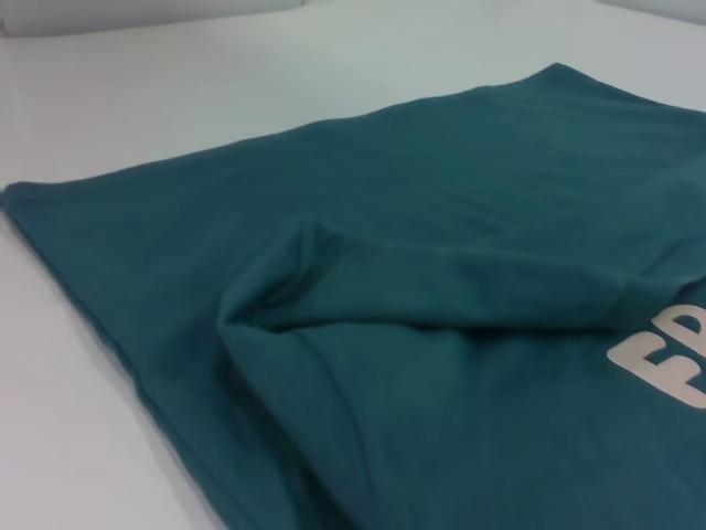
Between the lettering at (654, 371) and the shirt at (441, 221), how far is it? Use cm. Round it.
about 16 cm
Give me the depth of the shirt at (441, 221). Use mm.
about 411 mm
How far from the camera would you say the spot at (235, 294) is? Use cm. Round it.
about 33 cm
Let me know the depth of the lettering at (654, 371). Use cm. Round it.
about 30 cm
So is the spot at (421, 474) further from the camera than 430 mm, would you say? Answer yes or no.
no
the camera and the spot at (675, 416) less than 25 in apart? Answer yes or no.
yes
